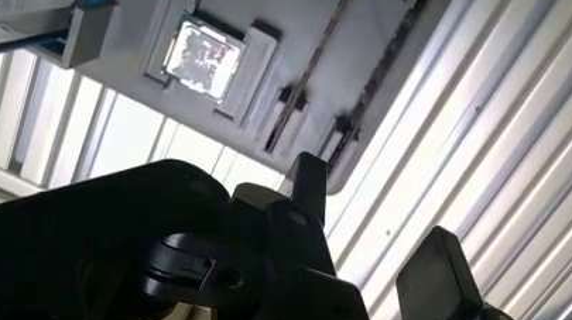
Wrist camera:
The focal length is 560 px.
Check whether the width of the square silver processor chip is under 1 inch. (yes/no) no
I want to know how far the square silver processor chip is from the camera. about 12.1 inches
